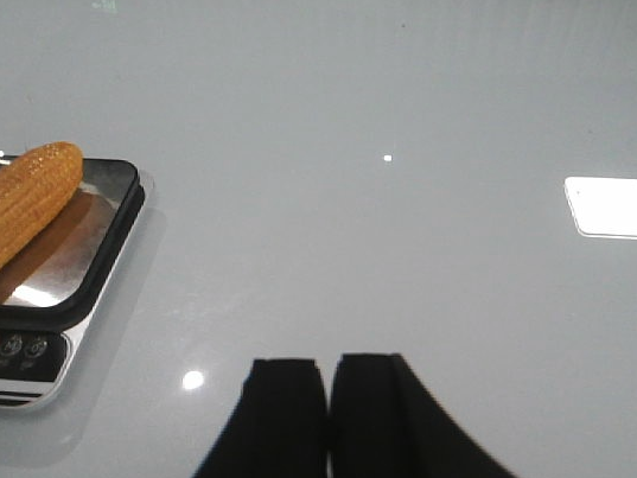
- What's the range from the camera to point column 325, row 418?
- Around 10.3 centimeters.
- From point column 325, row 418, how far is point column 470, row 390?
- Around 25.3 centimeters.
- Say which is nearer to the lens: point column 239, row 119 or point column 38, row 293.
- Point column 38, row 293.
- Which is nearer in depth, point column 470, row 390 or point column 225, row 185?
- Point column 470, row 390.
- Distance, point column 38, row 293 to point column 196, row 451?
- Around 13.1 centimeters.
